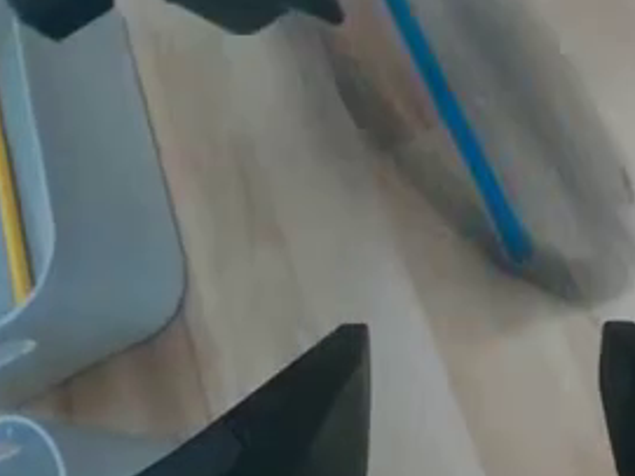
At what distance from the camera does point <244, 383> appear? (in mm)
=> It's about 307 mm away.
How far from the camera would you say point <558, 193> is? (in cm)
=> Roughly 26.4 cm.
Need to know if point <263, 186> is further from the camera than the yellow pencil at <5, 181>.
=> no
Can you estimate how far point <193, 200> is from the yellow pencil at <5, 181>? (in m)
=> Straight line: 0.107 m.
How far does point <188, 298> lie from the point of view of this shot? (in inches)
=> The camera is 13.0 in from point <188, 298>.
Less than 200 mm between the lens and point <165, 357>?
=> no
